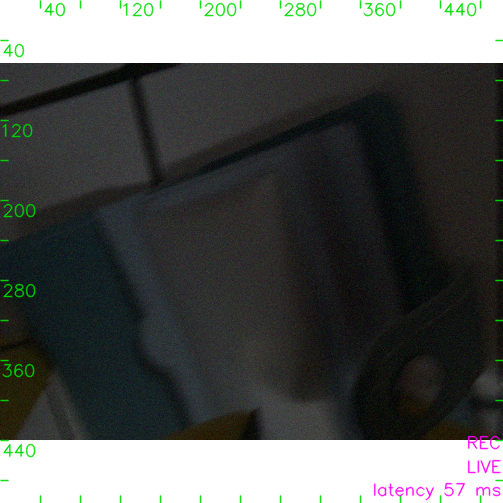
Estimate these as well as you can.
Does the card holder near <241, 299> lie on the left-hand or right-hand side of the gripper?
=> left
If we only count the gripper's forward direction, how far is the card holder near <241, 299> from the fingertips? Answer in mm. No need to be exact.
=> around 24 millimeters
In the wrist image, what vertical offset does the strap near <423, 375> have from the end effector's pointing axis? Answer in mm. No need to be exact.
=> up by 27 millimeters
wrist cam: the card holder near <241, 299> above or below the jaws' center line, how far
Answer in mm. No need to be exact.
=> up by 22 millimeters
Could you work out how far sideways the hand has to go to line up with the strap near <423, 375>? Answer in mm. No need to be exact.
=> right by 18 millimeters
